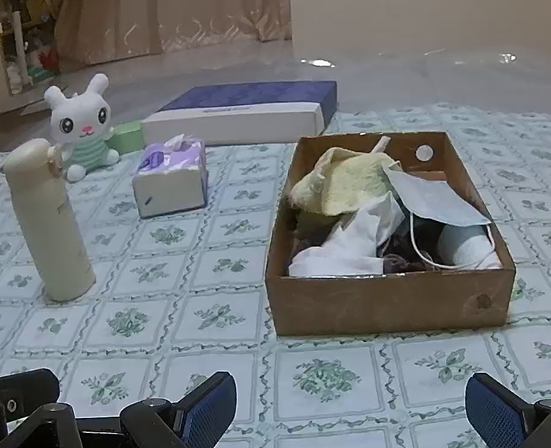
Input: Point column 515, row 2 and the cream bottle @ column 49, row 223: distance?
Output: ~1.644 meters.
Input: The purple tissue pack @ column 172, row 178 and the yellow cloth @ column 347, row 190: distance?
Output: ~0.247 meters.
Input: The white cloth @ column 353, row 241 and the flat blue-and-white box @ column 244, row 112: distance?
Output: ~0.469 meters.
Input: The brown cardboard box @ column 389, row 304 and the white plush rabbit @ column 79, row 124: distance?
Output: ~0.658 meters.
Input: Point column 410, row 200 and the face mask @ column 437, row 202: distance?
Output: ~0.037 meters.
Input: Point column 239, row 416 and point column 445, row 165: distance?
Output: ~0.469 meters.
